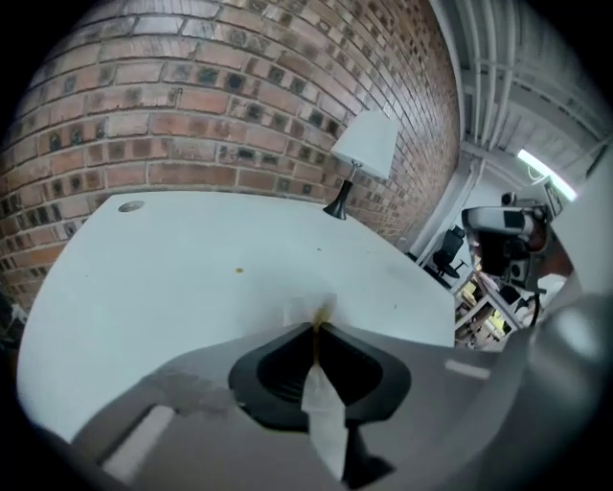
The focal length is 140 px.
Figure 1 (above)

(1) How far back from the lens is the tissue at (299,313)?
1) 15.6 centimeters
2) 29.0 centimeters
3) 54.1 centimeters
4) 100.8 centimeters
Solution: 1
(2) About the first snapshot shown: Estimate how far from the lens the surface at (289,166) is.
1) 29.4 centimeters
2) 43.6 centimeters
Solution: 2
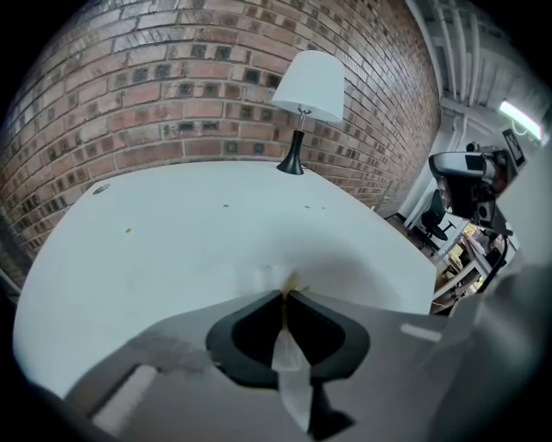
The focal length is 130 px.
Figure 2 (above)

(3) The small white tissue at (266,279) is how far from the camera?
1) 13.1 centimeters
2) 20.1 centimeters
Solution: 1
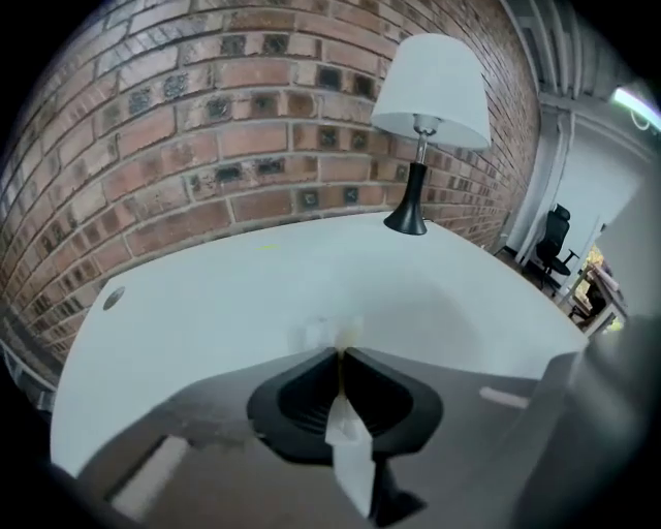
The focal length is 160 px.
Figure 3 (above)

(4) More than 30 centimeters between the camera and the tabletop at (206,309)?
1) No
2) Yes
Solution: 1
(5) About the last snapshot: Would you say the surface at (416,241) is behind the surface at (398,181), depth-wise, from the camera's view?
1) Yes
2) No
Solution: 2
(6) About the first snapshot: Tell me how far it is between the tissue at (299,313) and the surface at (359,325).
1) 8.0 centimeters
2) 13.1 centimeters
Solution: 1
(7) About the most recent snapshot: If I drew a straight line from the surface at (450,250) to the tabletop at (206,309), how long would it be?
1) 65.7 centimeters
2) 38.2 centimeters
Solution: 2
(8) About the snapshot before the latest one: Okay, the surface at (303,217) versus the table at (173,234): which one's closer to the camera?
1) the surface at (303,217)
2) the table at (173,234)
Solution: 2
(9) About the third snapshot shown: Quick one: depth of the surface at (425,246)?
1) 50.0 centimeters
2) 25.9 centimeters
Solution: 2
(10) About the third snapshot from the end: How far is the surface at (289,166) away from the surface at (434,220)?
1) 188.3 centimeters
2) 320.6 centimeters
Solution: 2
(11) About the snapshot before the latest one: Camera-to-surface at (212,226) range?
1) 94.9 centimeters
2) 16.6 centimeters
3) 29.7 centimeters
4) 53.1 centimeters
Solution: 2
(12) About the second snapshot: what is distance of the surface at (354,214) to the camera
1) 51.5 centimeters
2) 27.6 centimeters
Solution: 2
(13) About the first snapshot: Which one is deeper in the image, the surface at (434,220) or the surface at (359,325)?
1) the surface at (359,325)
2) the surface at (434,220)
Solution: 2
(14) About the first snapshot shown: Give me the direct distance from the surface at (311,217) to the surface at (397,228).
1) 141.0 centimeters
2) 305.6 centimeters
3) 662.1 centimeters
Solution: 1
